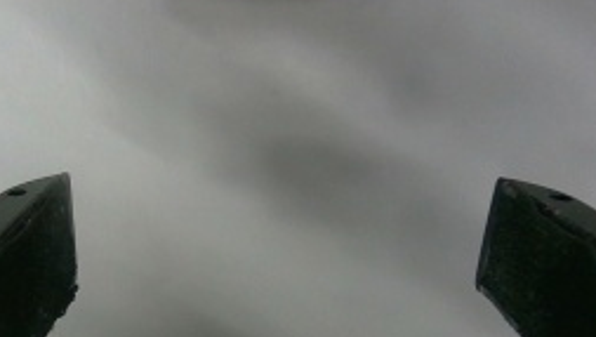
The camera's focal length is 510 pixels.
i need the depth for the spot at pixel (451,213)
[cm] 15cm
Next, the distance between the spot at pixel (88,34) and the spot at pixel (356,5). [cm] 7cm
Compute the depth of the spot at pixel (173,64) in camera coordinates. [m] 0.13m
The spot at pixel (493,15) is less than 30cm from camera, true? yes
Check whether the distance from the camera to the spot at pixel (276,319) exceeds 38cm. no
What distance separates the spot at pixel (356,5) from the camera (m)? 0.13m
